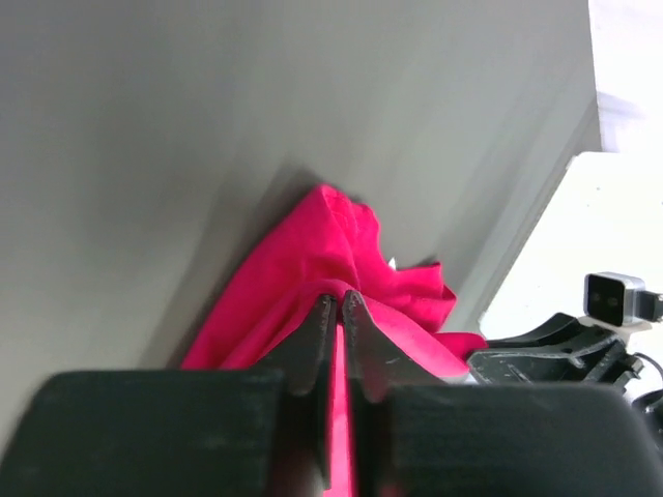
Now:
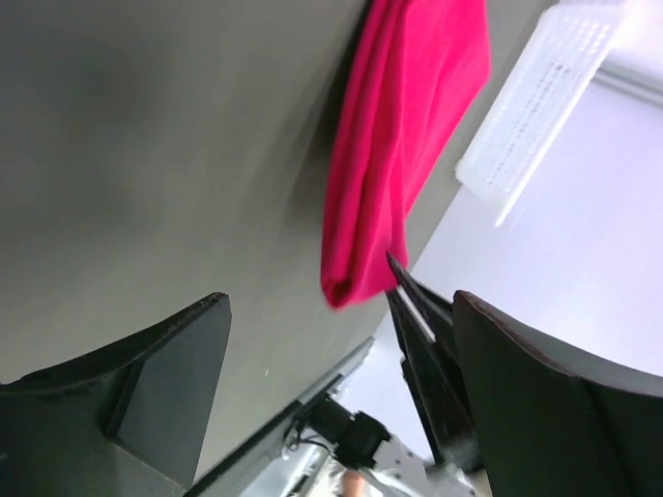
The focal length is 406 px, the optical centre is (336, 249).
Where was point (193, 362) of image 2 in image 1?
on the gripper
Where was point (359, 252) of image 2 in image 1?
moved
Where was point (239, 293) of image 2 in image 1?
out of view
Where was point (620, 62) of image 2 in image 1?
out of view
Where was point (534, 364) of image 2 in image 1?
on the gripper
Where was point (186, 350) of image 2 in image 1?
on the gripper
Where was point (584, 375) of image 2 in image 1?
on the gripper
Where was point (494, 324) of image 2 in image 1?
on the gripper
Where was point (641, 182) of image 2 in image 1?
out of view
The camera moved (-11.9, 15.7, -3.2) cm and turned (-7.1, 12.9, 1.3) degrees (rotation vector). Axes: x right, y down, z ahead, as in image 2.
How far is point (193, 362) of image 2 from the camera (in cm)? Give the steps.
In image 1: it moves with the camera, so can't triangulate
Estimated depth ≈ 11.3 cm
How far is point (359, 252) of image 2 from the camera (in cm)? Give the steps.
In image 1: it moved, so can't triangulate
Estimated depth ≈ 20.8 cm
